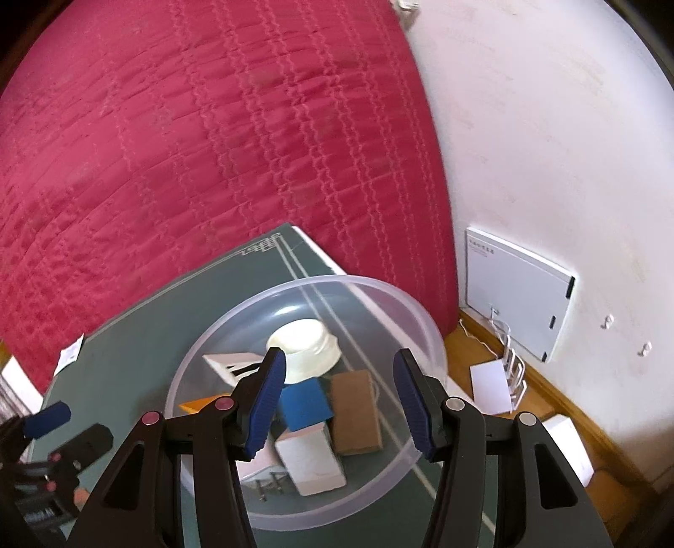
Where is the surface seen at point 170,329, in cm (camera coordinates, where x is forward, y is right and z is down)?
(33.5, -25.5, 6.8)

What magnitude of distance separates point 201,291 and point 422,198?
61.9 cm

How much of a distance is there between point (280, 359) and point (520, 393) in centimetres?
89.3

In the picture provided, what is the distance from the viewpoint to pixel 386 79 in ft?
1.681

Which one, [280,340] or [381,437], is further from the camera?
[280,340]

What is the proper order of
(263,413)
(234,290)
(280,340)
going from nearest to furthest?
(263,413), (280,340), (234,290)

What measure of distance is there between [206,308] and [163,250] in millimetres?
279

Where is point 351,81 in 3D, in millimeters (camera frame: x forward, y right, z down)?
(492, 35, -498)

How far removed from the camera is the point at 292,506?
11.6cm

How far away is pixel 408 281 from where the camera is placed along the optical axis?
0.796 metres

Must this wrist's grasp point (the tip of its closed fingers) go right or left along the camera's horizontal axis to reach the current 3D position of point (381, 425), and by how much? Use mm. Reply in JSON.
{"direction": "right", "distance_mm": 28}

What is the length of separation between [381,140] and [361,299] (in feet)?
1.708

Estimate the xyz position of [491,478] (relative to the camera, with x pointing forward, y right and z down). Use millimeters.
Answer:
(98, 88, 111)

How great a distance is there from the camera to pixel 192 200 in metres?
0.489

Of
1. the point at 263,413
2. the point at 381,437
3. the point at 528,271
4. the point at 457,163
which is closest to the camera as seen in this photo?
the point at 263,413

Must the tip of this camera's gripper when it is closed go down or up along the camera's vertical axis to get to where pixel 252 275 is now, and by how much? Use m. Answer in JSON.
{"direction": "up", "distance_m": 0.051}

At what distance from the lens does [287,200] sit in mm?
569

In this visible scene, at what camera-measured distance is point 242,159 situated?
1.620 ft

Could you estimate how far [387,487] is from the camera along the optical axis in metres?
0.093

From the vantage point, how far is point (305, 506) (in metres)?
0.115

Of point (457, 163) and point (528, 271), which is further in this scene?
point (457, 163)

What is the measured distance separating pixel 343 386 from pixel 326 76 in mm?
636

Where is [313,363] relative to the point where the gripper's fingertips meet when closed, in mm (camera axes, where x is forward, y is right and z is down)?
(62, -19, 23)

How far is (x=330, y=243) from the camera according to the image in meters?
0.643

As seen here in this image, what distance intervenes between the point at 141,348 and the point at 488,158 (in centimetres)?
86.0

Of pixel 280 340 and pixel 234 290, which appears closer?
pixel 280 340

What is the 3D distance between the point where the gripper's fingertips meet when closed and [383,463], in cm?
7.7
